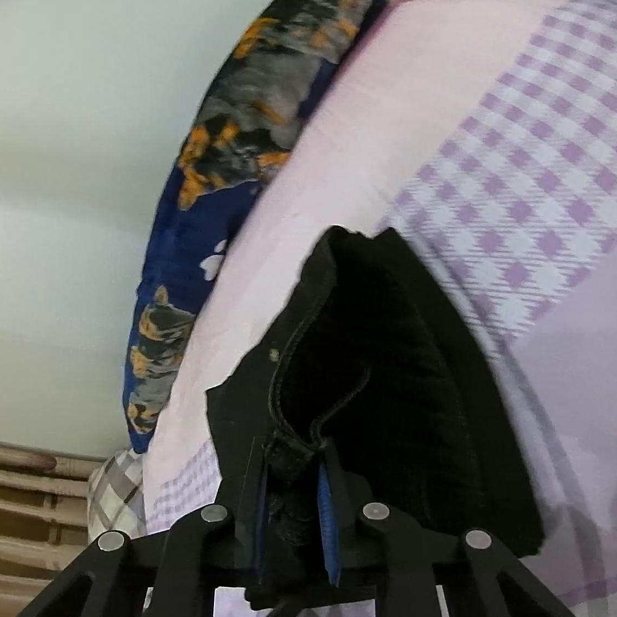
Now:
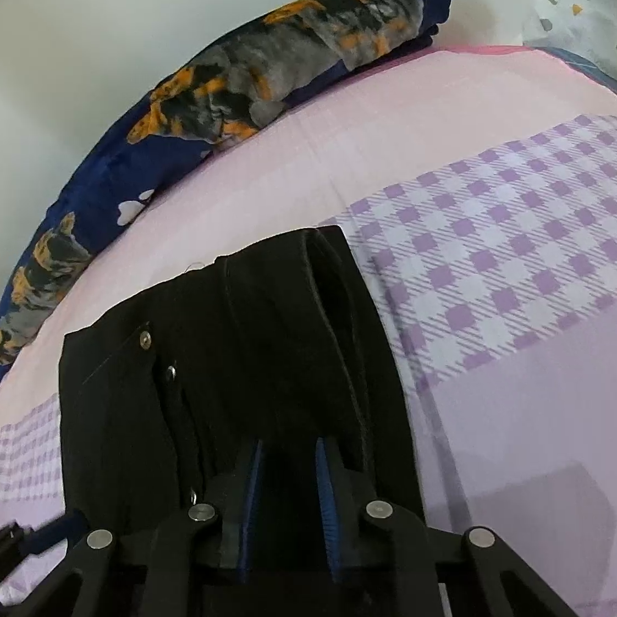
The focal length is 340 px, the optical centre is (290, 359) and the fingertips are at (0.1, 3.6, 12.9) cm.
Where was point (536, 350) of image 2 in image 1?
[589, 283]
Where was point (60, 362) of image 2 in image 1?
[208, 415]
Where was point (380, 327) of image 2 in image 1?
[453, 304]
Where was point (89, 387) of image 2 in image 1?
[239, 426]
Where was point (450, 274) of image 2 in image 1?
[497, 236]
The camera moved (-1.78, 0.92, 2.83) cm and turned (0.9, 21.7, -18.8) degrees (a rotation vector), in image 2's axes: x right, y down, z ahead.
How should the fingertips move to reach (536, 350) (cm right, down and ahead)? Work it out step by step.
Same point in image 1: (589, 283)
Lens distortion: too large to triangulate
Depth ≈ 12.0 cm
Right of the camera ≈ 10.7 cm
Down from the camera ≈ -0.4 cm
Offset = (right, down, depth) - fingertips = (10.7, -0.4, 12.0) - (0.1, 3.6, 12.9) = (10.6, -4.0, -0.9) cm
If I closed now, would that point be between the fingertips? no
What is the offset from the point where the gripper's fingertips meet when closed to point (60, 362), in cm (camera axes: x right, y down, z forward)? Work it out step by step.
Same point in image 1: (208, 415)
Lens distortion: too large to triangulate
Depth ≈ 25.4 cm
Right of the camera ≈ -20.7 cm
Down from the camera ≈ 0.3 cm
Offset = (right, down, depth) - fingertips = (-20.7, 0.3, 25.4) - (0.1, 3.6, 12.9) = (-20.8, -3.3, 12.5) cm
If I closed now, would that point be between the fingertips? no
